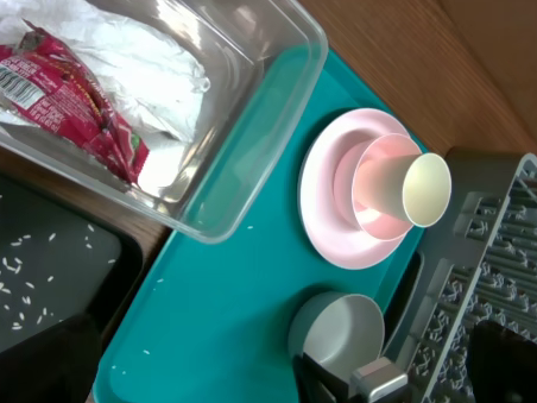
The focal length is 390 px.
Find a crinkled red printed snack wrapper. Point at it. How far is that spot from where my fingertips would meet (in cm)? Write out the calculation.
Where the fingertips would meet: at (282, 335), depth ~ 9.5 cm
Crinkled red printed snack wrapper: at (35, 79), depth ~ 24.2 cm
Forward = object depth - fingertip depth = 24.2 - 9.5 = 14.7 cm
Right of the fingertips ~ -15.8 cm
Down from the fingertips ~ -11.0 cm
Straight-line distance = sqrt(forward**2 + right**2 + down**2) = sqrt(14.7**2 + (-15.8)**2 + (-11.0)**2) = 24.2 cm
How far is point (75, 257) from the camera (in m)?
0.315
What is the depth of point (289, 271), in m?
0.429
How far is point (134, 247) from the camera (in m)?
0.337
